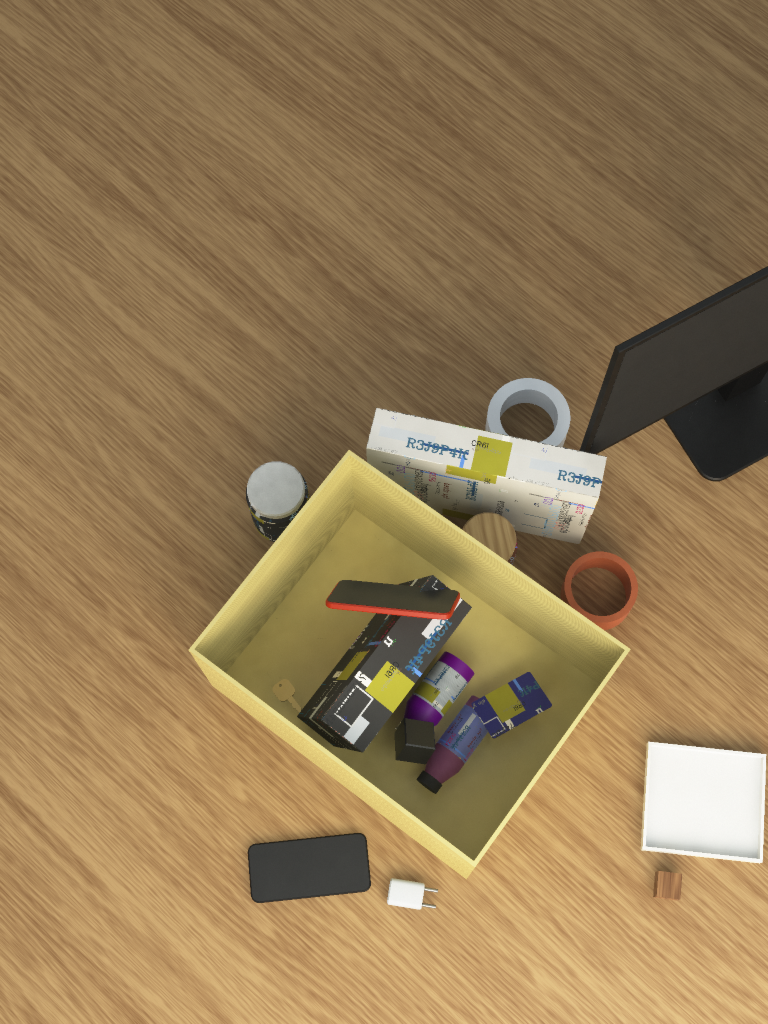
**Taking depth into account, what's the distance between pixel (110, 849) and pixel (365, 815)? Use m.**
0.32 m or so.

**I'd like the distance from the camera to the jar at (275, 497). Use m.**
I'd say 1.84 m.

**What's the camera's distance to the block at (667, 885)? Use m.**
The camera is 1.79 m from the block at (667, 885).

**In this image, is the box at (488, 474) over 1 m away from the camera?**
Yep

**what is distance of pixel (366, 419) to the camera
Use m.**
Its depth is about 2.00 m.

